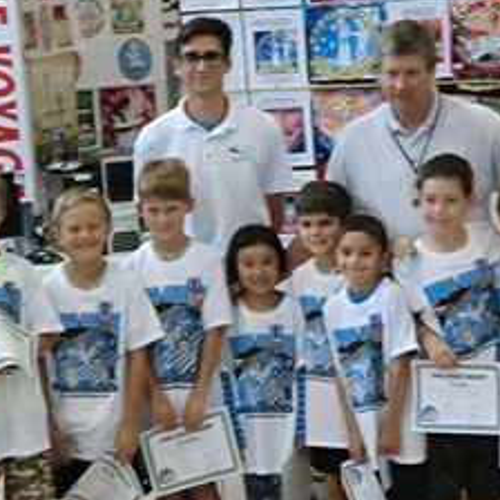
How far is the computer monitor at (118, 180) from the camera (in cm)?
985.2
